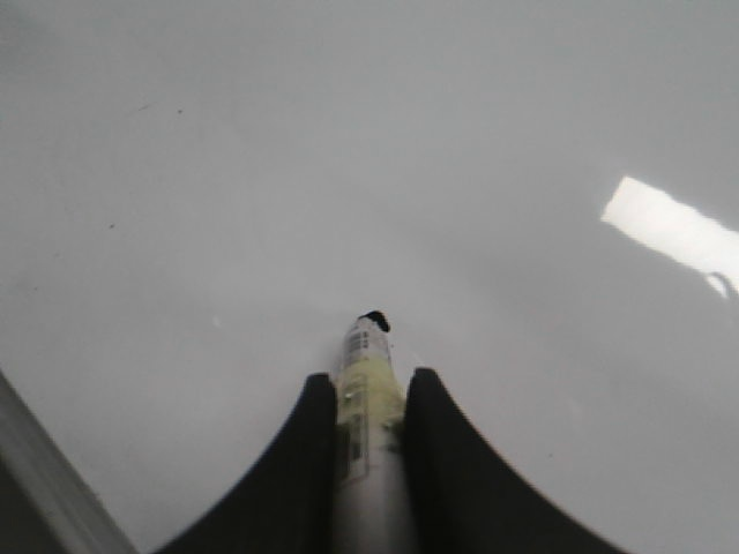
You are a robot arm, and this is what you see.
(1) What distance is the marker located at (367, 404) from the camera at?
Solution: Approx. 9.9 centimetres.
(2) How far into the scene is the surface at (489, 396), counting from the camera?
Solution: Approx. 19.6 centimetres.
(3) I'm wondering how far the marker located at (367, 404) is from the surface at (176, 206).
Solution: Approx. 16.7 centimetres.
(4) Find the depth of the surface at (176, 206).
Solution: Approx. 23.7 centimetres.
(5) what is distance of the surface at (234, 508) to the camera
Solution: Approx. 7.1 centimetres.
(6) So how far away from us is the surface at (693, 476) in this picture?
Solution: Approx. 17.6 centimetres.
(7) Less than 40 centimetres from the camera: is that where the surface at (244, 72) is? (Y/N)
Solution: Y.
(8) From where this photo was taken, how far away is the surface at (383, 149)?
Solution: Approx. 22.2 centimetres.
